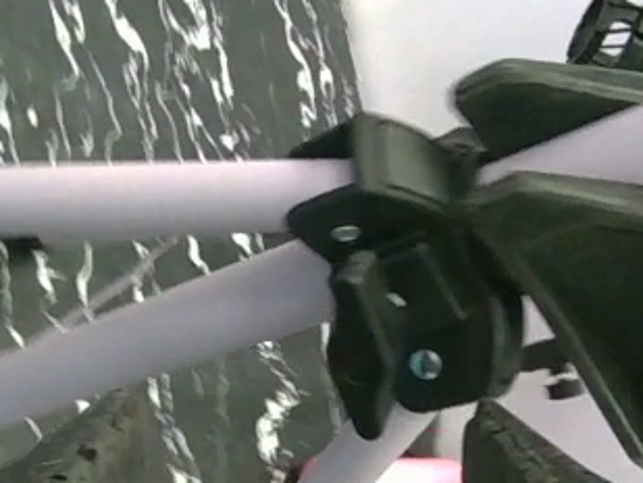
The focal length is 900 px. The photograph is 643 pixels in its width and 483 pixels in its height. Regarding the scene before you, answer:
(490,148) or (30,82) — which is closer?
(490,148)

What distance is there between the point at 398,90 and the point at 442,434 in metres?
0.347

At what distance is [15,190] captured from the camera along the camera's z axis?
6.53 inches

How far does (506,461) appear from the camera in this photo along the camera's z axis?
0.114m

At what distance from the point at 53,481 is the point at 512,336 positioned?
96 millimetres

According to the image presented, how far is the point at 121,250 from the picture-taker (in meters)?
0.513

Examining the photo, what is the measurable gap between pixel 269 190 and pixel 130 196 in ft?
0.084

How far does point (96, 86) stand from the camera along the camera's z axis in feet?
1.778

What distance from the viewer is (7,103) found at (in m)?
0.475

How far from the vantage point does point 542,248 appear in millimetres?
152

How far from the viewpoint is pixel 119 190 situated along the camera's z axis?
164mm

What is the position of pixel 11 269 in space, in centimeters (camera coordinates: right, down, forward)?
(-15.2, 1.4, 44.2)

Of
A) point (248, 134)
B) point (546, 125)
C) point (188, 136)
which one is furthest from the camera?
point (248, 134)

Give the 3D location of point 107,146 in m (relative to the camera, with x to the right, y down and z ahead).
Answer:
(-0.125, -0.055, 0.531)

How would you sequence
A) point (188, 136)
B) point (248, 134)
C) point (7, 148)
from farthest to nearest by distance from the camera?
point (248, 134), point (188, 136), point (7, 148)

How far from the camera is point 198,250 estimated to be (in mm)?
571

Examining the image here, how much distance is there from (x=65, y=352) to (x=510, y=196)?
12.8 cm

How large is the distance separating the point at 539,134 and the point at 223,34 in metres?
0.549

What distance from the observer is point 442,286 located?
159 millimetres

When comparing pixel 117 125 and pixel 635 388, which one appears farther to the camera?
pixel 117 125

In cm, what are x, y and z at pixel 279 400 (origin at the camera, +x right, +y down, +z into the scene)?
(-2.8, 10.6, 59.5)

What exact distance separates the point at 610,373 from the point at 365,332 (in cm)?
5.4
